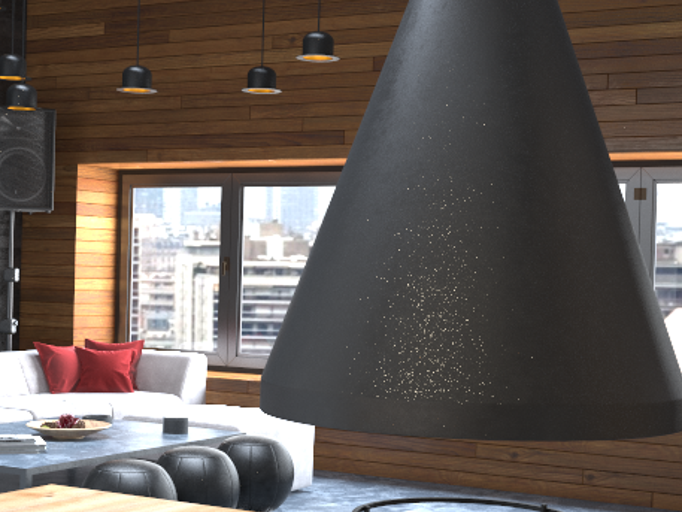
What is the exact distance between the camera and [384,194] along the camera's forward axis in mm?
3456

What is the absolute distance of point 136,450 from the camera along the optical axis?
19.1 ft

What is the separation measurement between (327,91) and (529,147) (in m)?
5.01

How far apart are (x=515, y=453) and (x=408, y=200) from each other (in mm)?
4529

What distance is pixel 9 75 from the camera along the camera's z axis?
6977mm

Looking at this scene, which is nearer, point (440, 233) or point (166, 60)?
point (440, 233)

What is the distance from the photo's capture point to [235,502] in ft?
18.7

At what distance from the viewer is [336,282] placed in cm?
345

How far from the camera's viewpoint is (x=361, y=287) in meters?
3.38

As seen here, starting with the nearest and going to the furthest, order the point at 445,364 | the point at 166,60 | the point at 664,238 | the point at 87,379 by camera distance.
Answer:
the point at 445,364 → the point at 664,238 → the point at 87,379 → the point at 166,60

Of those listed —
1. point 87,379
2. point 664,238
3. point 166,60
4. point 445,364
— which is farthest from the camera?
point 166,60

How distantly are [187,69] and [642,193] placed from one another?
10.2ft

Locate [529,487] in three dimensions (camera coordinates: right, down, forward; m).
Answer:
(1.09, 1.34, 7.62)

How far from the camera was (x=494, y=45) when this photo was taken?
3.50 m

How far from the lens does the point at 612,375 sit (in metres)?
3.27

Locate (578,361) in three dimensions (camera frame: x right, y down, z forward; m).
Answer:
(0.58, 0.26, 3.24)

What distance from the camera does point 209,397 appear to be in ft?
28.6

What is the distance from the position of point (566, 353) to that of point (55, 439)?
348cm

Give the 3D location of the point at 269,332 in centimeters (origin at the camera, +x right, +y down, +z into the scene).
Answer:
(-49, 52, 905)

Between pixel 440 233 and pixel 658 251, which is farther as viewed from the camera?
pixel 658 251

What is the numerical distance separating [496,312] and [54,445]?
10.5ft

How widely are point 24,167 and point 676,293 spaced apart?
429 cm

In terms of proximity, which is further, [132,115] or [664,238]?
[132,115]
